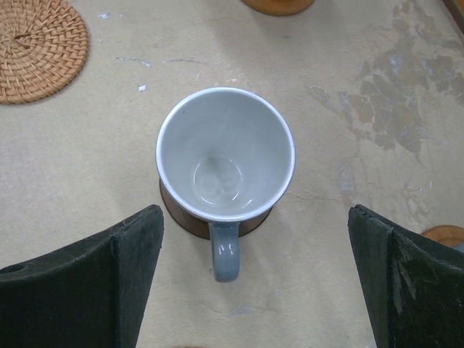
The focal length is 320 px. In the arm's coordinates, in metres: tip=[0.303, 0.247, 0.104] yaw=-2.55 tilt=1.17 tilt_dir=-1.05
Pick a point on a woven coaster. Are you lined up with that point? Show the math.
Woven coaster: at (17, 40)
Going straight down, the gripper lands at: (254, 212)
Gap right in the picture ≈ -0.170 m
Gap up in the picture ≈ 0.137 m
Picture right, in the arm's axes = (cos(yaw), sin(yaw)) = (cos(-2.55), sin(-2.55)) = (-0.830, -0.558)
Picture up, in the arm's axes = (-sin(yaw), cos(yaw)) = (0.558, -0.830)
Move = gap right · picture right + gap up · picture up = -0.170 · (-0.830, -0.558) + 0.137 · (0.558, -0.830) = (0.218, -0.019) m
Target = tip + move = (0.303, 0.247) + (0.218, -0.019) = (0.521, 0.228) m
Distance to move = √(0.218² + (-0.019)²) = 0.219 m
Lined up (within 0.02 m)? 0.219 ≥ 0.02, so no
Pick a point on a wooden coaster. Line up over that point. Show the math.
Wooden coaster: at (448, 235)
Going straight down, the gripper lands at: (254, 212)
Gap right in the picture ≈ 0.181 m
Gap up in the picture ≈ -0.001 m
Picture right, in the arm's axes = (cos(yaw), sin(yaw)) = (cos(-2.55), sin(-2.55)) = (-0.830, -0.558)
Picture up, in the arm's axes = (-sin(yaw), cos(yaw)) = (0.558, -0.830)
Move = gap right · picture right + gap up · picture up = 0.181 · (-0.830, -0.558) + (-0.001) · (0.558, -0.830) = (-0.151, -0.100) m
Target = tip + move = (0.303, 0.247) + (-0.151, -0.100) = (0.152, 0.147) m
Distance to move = √((-0.151)² + (-0.100)²) = 0.181 m
Lined up to begin with (within 0.02 m)? 0.181 ≥ 0.02, so no
